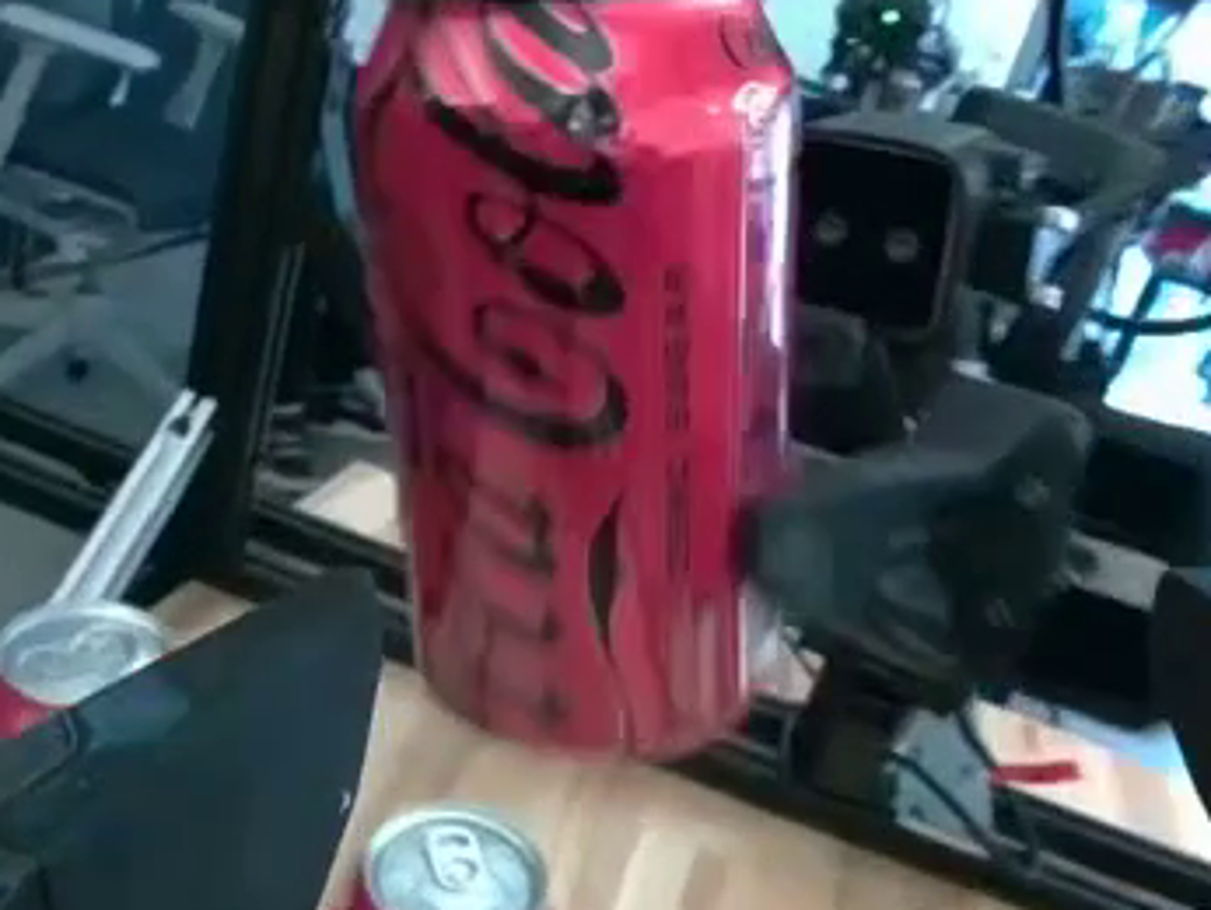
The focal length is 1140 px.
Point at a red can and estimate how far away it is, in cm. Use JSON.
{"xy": [572, 141], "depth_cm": 14.4}
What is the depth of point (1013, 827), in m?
0.607
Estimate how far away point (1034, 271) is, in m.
0.264
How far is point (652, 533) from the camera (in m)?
0.166
